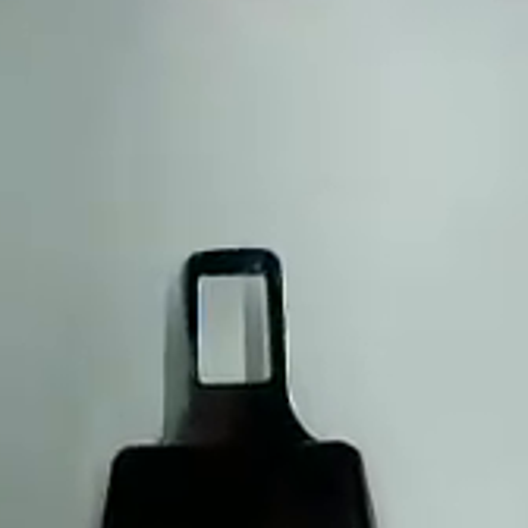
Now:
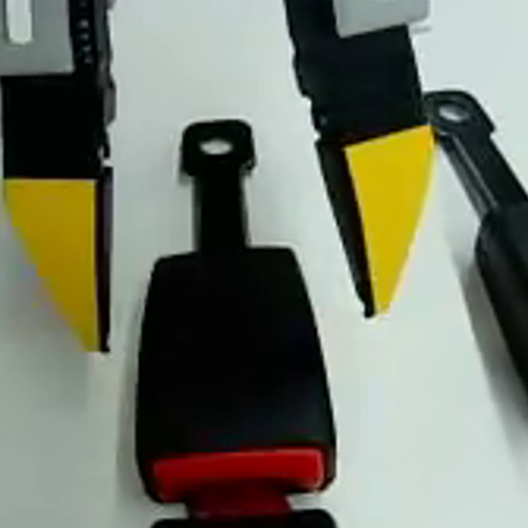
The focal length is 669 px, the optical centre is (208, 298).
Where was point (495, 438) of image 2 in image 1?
out of view
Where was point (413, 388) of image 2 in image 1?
out of view
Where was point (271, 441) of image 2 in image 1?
out of view
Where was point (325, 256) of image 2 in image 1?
out of view
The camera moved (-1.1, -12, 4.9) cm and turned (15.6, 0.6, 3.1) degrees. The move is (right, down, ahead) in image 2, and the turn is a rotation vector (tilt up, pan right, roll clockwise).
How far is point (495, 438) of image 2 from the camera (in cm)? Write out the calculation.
Same point in image 1: out of view, so can't triangulate
Estimated depth ≈ 18.7 cm
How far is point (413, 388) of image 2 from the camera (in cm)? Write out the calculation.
Same point in image 1: out of view, so can't triangulate
Estimated depth ≈ 20.1 cm
